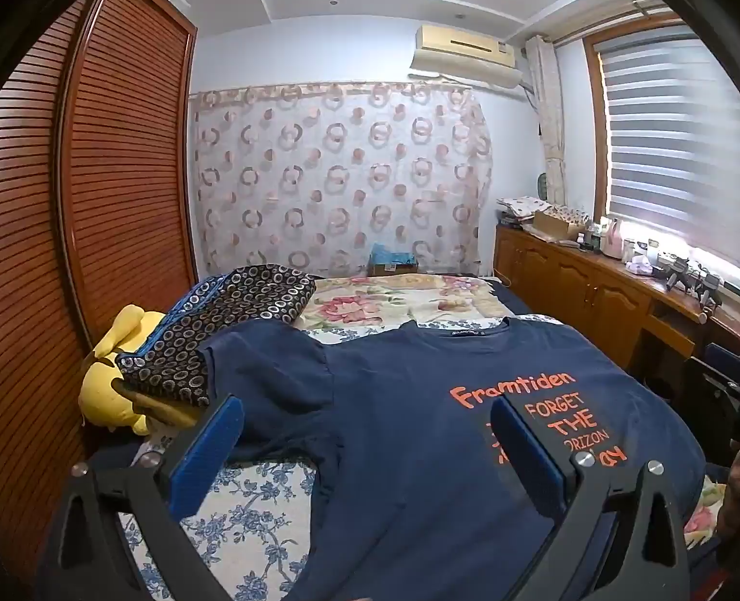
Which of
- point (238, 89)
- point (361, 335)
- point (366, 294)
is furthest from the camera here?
point (238, 89)

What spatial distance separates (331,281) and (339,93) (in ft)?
4.540

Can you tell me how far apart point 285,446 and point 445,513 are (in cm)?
15.4

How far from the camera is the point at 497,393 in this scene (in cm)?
32.4

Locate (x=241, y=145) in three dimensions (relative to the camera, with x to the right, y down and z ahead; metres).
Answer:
(-0.903, -1.108, 1.762)

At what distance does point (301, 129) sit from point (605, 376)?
213.2 centimetres

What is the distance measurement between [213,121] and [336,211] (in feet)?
3.896

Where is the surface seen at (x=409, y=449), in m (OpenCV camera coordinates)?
(0.037, 0.138, 0.249)

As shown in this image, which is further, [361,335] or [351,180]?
[351,180]

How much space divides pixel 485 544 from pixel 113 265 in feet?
3.305

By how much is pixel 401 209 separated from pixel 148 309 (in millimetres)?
1767

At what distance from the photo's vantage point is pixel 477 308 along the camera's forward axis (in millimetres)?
1245

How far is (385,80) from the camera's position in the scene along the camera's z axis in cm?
171.3

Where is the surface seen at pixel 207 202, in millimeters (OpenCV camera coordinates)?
(-1196, -733, 1877)

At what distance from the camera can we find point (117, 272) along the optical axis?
64.6 centimetres

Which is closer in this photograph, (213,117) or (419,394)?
(419,394)

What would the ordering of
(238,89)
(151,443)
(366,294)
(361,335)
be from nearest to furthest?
(151,443), (361,335), (366,294), (238,89)

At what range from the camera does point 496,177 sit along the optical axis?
6.736 feet

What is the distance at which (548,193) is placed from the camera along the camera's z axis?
5.962 ft

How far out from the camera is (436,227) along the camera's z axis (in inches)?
84.61

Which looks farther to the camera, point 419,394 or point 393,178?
point 393,178

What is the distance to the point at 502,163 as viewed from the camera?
6.590 ft

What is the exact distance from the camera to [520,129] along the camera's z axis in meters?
1.899
